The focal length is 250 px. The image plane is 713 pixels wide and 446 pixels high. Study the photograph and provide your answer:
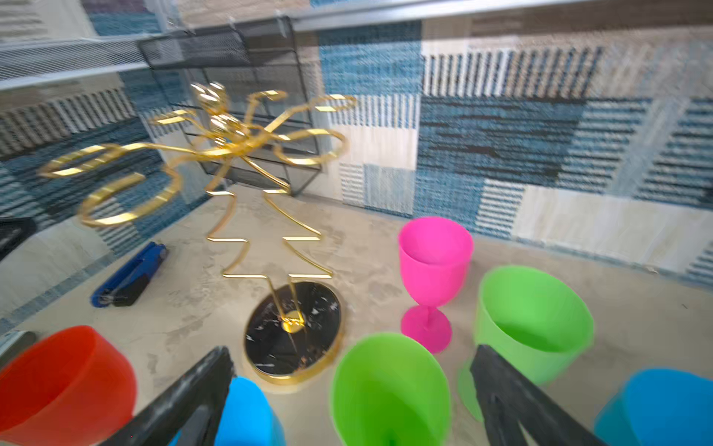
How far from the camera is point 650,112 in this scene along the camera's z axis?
349 mm

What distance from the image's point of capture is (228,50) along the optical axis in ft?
1.359

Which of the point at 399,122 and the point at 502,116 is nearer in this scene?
the point at 502,116

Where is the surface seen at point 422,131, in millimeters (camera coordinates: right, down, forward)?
(141, -169, 510)

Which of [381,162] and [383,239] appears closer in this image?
[383,239]

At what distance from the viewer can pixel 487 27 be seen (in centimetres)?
37.9

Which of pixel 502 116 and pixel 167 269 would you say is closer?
pixel 502 116

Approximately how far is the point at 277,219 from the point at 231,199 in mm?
195

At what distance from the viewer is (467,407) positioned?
301mm

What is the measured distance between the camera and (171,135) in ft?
2.314

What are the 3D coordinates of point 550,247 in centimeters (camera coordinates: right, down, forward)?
(40.0, 5.1, 50.6)

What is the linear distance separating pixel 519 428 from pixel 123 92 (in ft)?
2.836

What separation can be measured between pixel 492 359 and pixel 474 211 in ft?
1.682

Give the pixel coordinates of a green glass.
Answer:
[389, 389]

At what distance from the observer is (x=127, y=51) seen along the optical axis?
56.4 centimetres

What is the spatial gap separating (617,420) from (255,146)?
32.5cm

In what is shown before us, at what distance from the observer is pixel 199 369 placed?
0.258 feet

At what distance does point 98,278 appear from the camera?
0.547 m
